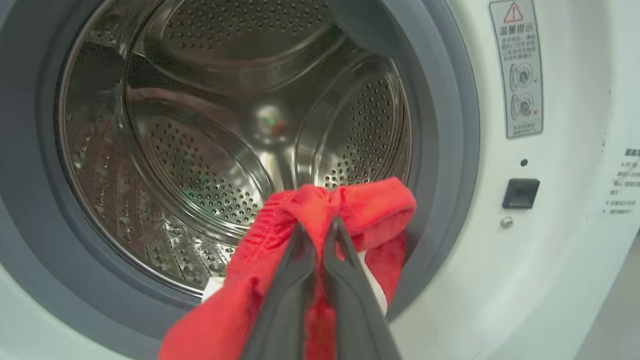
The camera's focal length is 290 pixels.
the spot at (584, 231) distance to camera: 193 millimeters
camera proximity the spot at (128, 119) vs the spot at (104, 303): the spot at (104, 303)
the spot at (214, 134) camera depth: 544 millimeters
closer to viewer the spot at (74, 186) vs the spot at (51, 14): the spot at (51, 14)
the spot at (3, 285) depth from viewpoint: 196 millimeters
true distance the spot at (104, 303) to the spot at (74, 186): 111 millimeters
